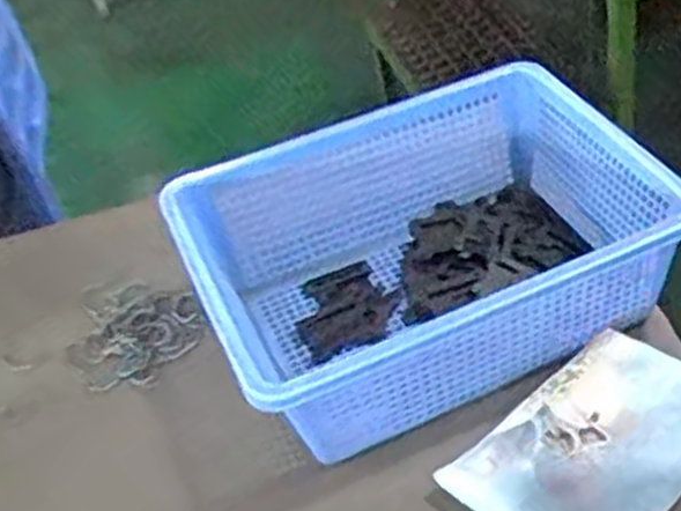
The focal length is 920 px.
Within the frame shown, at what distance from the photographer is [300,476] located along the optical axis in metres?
0.58

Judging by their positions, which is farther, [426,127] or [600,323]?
[426,127]

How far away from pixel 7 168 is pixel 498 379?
33.08 inches

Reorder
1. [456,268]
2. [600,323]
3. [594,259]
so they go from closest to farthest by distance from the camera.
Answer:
[594,259]
[600,323]
[456,268]

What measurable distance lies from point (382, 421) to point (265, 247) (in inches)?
7.66

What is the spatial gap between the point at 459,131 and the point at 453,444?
0.27 meters

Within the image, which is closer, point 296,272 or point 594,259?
point 594,259

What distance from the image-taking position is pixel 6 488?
2.287 ft

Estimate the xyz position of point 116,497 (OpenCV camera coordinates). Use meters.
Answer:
(-0.166, 0.183, 0.722)

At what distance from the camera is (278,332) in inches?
26.91

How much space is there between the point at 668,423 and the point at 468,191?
0.30 meters

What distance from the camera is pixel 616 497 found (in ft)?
1.61

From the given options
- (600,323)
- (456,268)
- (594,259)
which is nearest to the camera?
(594,259)

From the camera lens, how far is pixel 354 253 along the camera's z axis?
2.428 feet

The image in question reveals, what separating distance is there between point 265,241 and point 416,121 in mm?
146

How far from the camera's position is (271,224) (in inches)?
27.97

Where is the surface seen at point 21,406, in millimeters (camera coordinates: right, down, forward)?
(-219, 107, 686)

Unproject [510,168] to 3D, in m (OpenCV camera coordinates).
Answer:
(0.139, -0.072, 0.752)

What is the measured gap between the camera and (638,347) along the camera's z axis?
0.58 meters

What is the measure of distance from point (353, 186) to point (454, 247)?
9.2 centimetres

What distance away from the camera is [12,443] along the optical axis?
685mm

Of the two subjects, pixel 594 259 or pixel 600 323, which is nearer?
pixel 594 259

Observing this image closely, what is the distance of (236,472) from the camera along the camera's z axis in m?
0.59
